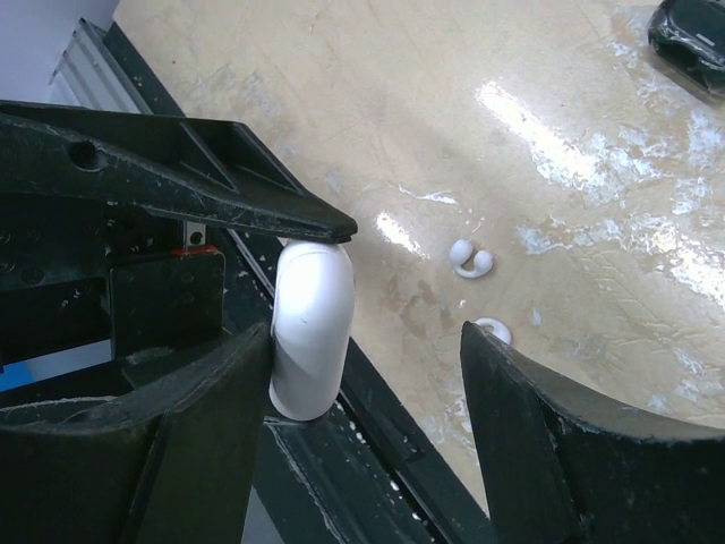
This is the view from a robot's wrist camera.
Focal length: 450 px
I want to know how far the spot at x=437, y=455 is from the camera. (Unit: m)
=> It's 0.298 metres away.
Guess how far the spot at x=283, y=128 is from the lens. (Unit: m)
=> The camera is 0.380 metres from the spot at x=283, y=128.
What is the depth value of the spot at x=540, y=243? (Unit: m)
=> That's 0.272 metres.
What's the difference between how far the spot at x=605, y=389 is and how far the spot at x=297, y=273 is from the camera? (Unit: m)
=> About 0.113 metres.
Find the depth of the spot at x=508, y=523. (Unit: m)
=> Close to 0.099 metres.
What's the camera depth reading for the spot at x=263, y=337? (Unit: m)
=> It's 0.130 metres away.
